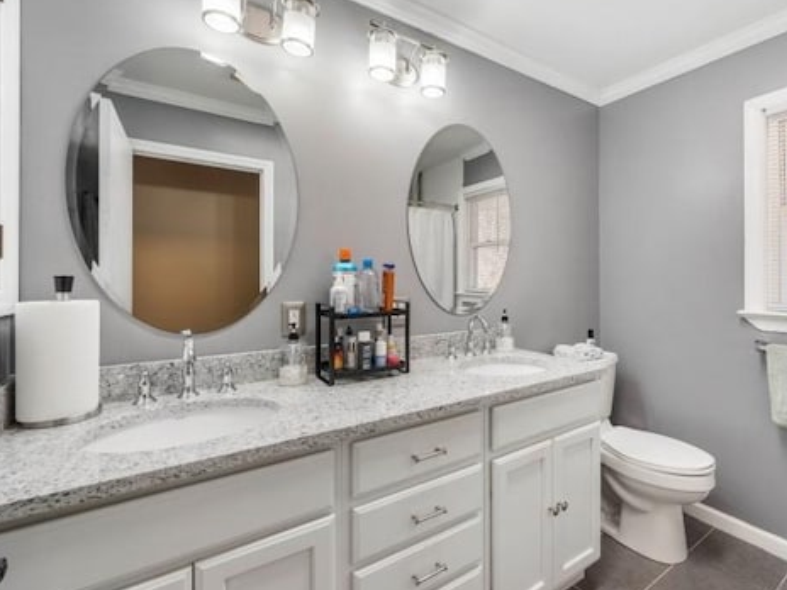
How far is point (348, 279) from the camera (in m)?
1.508
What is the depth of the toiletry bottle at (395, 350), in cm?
155.4
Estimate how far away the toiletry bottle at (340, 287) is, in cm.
148.7
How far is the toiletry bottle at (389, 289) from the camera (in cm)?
163.5
